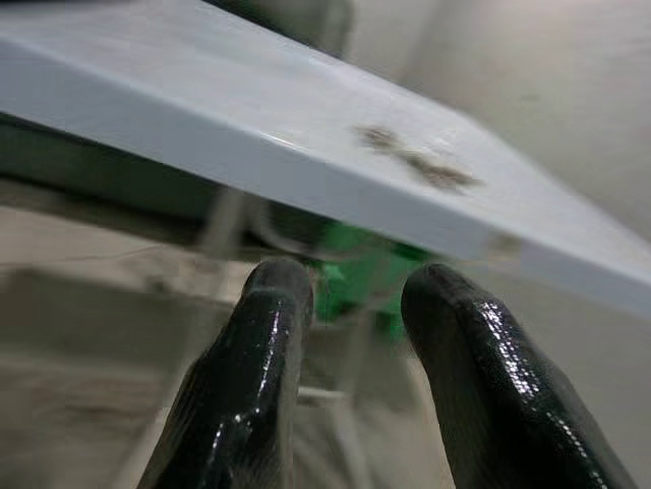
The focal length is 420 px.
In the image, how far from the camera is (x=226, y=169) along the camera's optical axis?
261 mm

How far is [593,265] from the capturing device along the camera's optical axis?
0.368m

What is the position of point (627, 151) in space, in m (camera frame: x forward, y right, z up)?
(0.905, 0.656, 0.204)

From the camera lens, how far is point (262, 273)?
91 mm

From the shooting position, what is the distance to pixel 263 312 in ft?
0.232

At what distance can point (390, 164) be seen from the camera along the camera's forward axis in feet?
1.115

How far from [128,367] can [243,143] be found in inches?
33.39

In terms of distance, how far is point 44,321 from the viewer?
0.928m

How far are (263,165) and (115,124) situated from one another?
8.9cm

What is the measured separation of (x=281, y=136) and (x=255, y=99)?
82mm

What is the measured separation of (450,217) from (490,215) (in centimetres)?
4.9

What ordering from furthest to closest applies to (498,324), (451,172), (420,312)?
(451,172) → (420,312) → (498,324)

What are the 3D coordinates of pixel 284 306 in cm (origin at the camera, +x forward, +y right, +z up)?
(7.3, -0.8, -1.1)

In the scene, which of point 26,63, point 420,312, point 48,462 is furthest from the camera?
point 48,462

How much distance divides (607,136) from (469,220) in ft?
2.855

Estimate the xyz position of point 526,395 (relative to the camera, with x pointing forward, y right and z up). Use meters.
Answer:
(0.059, 0.028, -0.022)

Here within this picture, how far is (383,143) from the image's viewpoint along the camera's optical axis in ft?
1.272

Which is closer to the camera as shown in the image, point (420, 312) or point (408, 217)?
point (420, 312)

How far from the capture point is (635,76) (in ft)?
3.044

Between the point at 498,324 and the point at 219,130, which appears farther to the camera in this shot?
the point at 219,130

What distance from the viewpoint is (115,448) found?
0.819 meters

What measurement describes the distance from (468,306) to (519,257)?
0.974ft

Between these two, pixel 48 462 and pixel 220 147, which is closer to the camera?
pixel 220 147
